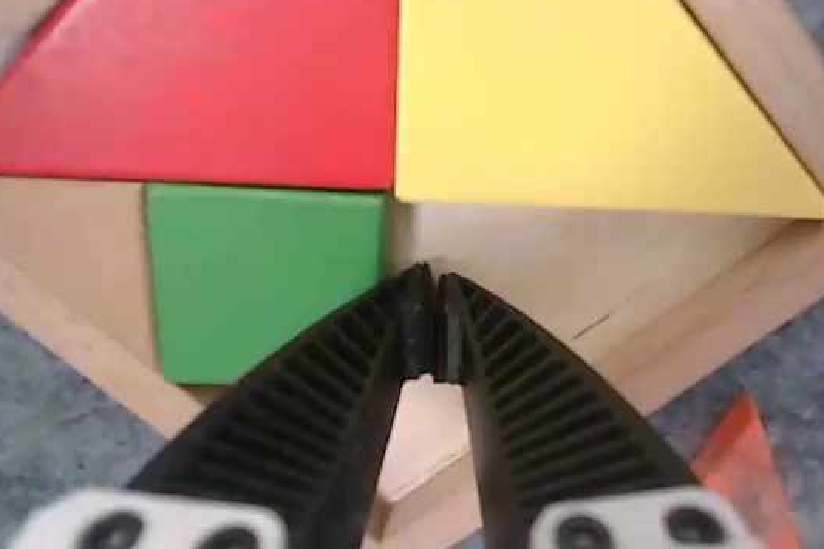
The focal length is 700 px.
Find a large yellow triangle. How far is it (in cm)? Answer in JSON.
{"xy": [554, 39], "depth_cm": 10.0}
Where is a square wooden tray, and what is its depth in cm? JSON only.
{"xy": [755, 39], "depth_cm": 10.1}
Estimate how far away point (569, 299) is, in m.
0.123
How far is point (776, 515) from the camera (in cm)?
12.8
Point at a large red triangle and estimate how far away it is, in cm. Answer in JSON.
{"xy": [246, 22], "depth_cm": 9.8}
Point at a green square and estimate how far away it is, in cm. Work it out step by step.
Location: (258, 279)
Edges: (150, 284), (374, 284)
Apparent size = 374 - 150 = 224 px
Actual size ≈ 3.5 cm
Distance from the camera = focal length × actual size / apparent size = 700 × 3.5 / 224 = 10.9 cm
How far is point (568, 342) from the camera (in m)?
0.126
